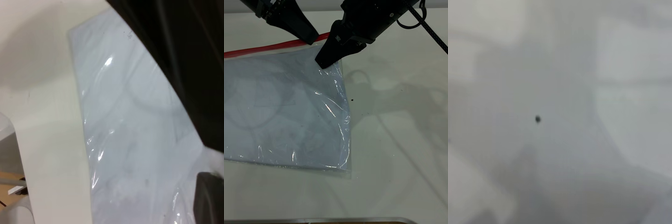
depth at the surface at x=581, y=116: 28.4 cm.
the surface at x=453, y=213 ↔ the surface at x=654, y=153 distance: 15.9 cm.
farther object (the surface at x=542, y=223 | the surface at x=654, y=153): The surface at x=654, y=153.
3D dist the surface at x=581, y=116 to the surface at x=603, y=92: 3.0 cm.
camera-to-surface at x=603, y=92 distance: 30.0 cm.
